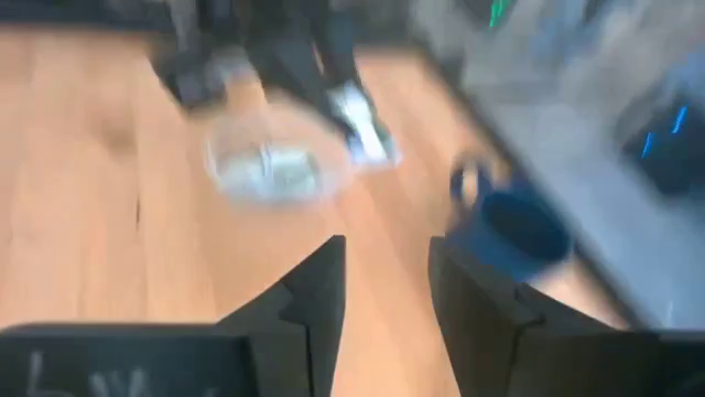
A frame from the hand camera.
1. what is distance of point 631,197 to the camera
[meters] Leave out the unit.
2.08
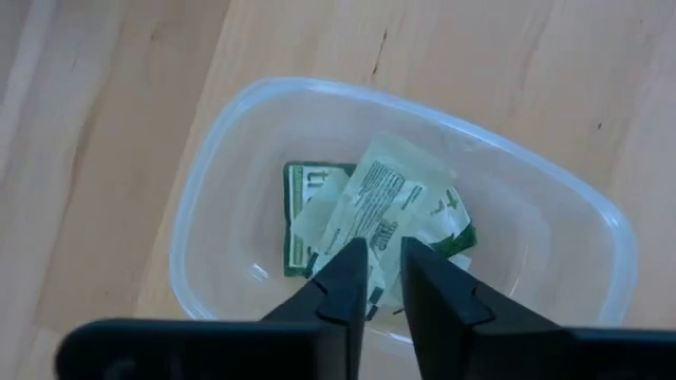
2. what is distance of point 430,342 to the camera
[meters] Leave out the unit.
0.07
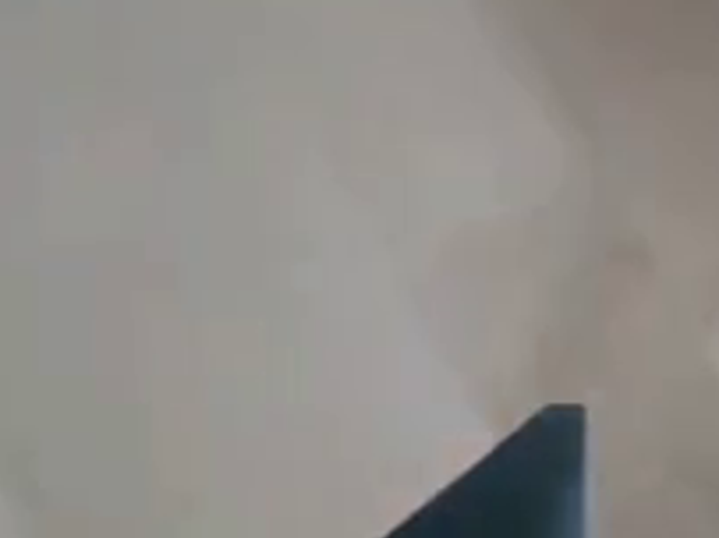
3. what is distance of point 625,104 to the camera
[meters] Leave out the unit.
0.25
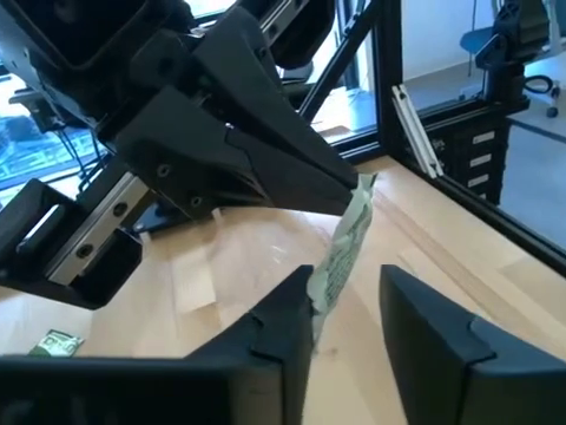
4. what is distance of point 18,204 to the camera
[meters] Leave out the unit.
0.14
